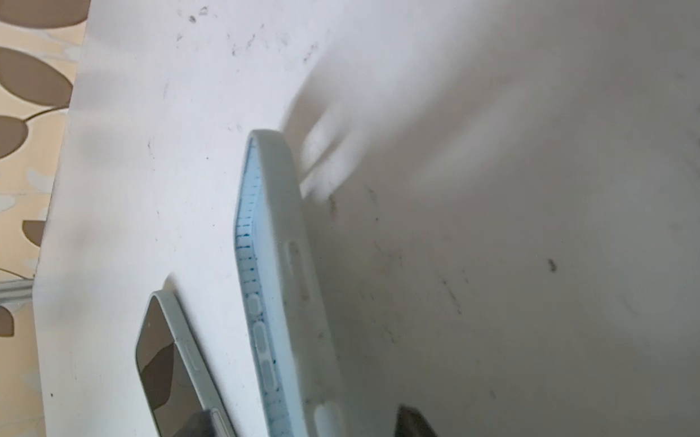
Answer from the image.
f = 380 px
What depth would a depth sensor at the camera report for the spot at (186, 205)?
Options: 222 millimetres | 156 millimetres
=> 222 millimetres
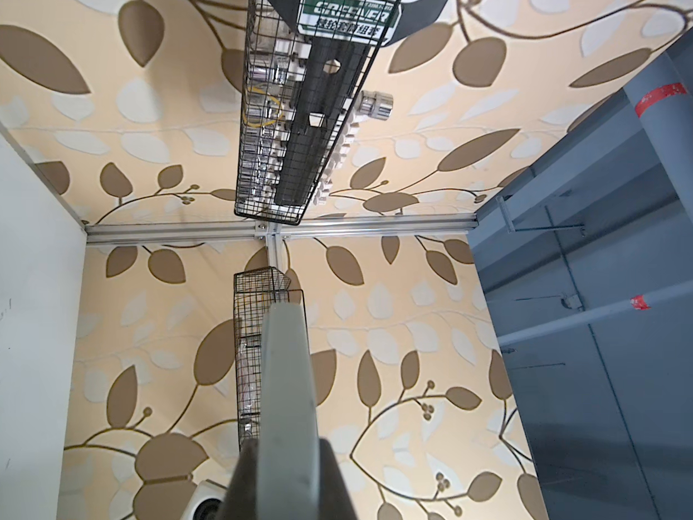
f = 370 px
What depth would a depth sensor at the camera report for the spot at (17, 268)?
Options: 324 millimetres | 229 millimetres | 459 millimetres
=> 459 millimetres
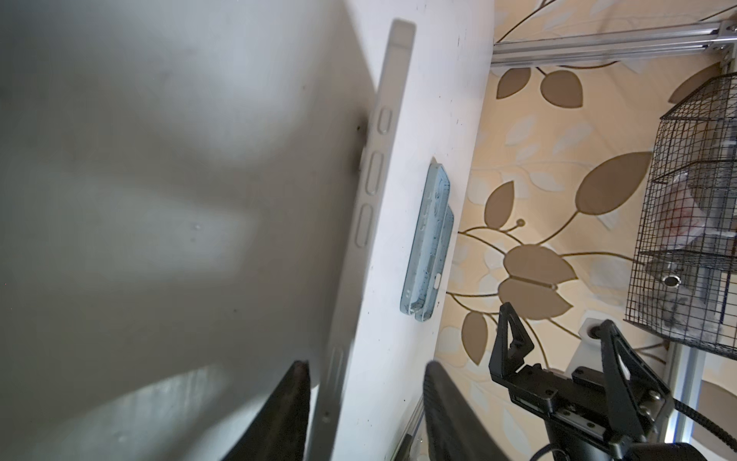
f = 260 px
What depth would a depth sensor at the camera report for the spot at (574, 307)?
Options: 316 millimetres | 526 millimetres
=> 526 millimetres
